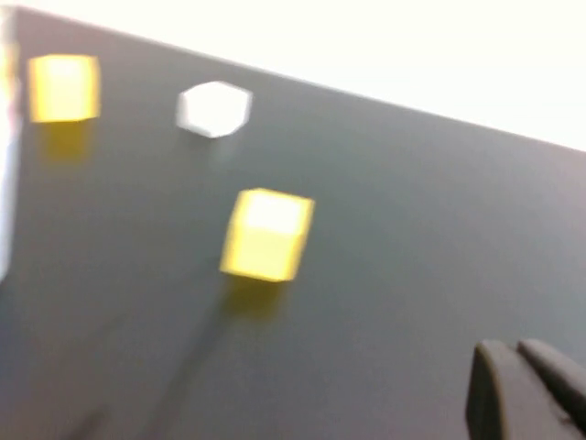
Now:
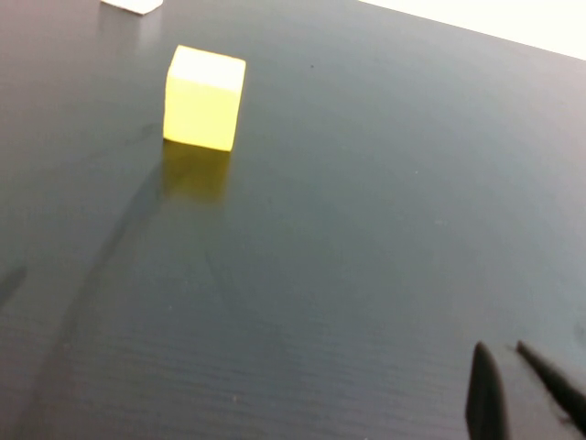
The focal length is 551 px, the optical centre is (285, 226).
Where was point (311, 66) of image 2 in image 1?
[365, 185]
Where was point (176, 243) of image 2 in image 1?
[235, 380]
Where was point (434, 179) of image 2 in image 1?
[477, 309]
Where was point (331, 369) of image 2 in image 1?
out of view
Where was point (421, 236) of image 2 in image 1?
[462, 374]
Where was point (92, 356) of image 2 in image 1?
out of view
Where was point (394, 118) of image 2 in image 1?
[441, 241]
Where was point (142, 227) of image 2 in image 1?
[206, 363]
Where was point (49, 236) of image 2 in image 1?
[129, 373]
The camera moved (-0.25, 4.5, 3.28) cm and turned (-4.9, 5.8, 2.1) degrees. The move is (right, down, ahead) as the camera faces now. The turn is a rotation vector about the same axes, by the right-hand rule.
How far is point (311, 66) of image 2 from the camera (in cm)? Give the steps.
Match in image 1: (365, 185)
Lens distortion: small
Corrected for the turn = (365, 185) rotated by (4.9, -5.8, -2.1) degrees = (307, 136)
Shift in y = 136 - 66 = 70 px
Pixels from centre = 136 - 226 = -90 px
Depth = (focal length * move down - pixels from centre * move ahead) / shift = (551 * 4.5 - (-90) * 3.28) / 70 = (2479.5 - (-295.2)) / 70 = 2774.7 / 70 = 39.6 cm
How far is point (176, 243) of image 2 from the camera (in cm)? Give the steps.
Match in image 1: (235, 380)
Lens distortion: small
Corrected for the turn = (235, 380) rotated by (4.9, -5.8, -2.1) degrees = (184, 335)
Shift in y = 335 - 243 = 92 px
Pixels from centre = 335 - 226 = 109 px
Depth = (focal length * move down - pixels from centre * move ahead) / shift = (551 * 4.5 - 109 * 3.28) / 92 = (2479.5 - 357.52) / 92 = 2121.98 / 92 = 23.1 cm
